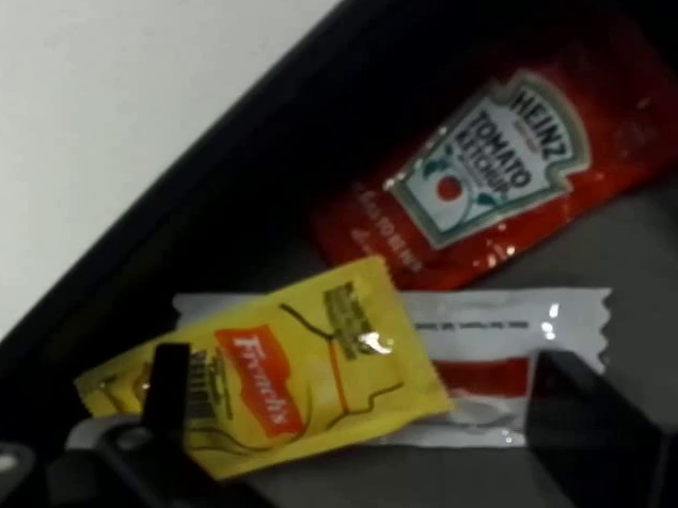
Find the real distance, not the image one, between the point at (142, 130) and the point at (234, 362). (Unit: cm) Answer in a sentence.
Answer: Measured in 3D, the distance from the point at (142, 130) to the point at (234, 362) is 5.9 cm.
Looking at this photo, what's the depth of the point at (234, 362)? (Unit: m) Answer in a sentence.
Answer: The camera is separated from the point at (234, 362) by 0.159 m.
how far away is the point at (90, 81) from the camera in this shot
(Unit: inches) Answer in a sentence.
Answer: The point at (90, 81) is at a depth of 7.0 in.
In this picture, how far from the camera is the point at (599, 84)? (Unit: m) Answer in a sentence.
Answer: The camera sees the point at (599, 84) at a depth of 0.153 m.
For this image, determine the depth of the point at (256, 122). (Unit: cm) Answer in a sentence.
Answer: The z-distance from the camera to the point at (256, 122) is 11.9 cm.
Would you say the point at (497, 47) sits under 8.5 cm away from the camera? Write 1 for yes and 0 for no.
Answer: 0
